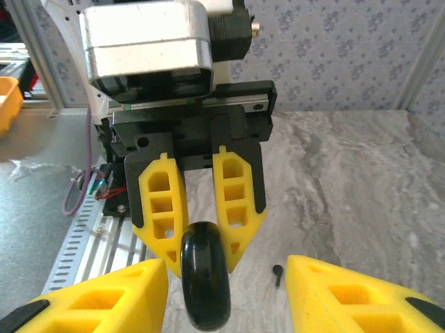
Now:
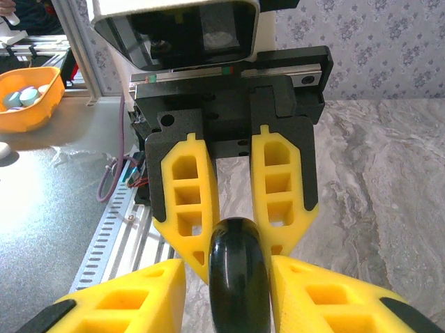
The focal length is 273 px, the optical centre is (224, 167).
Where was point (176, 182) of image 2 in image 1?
[152, 193]
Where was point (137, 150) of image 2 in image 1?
[104, 162]
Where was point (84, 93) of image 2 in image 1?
[44, 104]
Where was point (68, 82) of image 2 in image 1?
[26, 93]
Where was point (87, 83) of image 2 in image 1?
[48, 95]
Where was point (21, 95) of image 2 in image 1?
out of view
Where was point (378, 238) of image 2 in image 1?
[333, 237]
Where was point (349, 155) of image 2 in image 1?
[307, 162]
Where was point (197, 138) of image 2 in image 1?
[168, 157]
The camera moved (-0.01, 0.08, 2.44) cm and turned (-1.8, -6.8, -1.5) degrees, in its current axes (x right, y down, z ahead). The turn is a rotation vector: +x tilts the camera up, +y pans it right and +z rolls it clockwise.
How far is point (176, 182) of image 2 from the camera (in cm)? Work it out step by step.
Match in image 1: (152, 193)
Lens distortion: small
With the camera's turn undone = (152, 193) rotated by (1.8, 6.8, 1.5) degrees = (185, 182)
Parallax in x = 185 - 176 = 9 px, too small to triangulate
Depth by eye: about 11.5 cm
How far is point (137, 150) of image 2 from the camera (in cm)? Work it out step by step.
Match in image 1: (104, 162)
Lens distortion: small
With the camera's turn undone = (104, 162) rotated by (1.8, 6.8, 1.5) degrees = (141, 151)
Parallax in x = 141 - 137 = 4 px, too small to triangulate
Depth by eye: about 59.5 cm
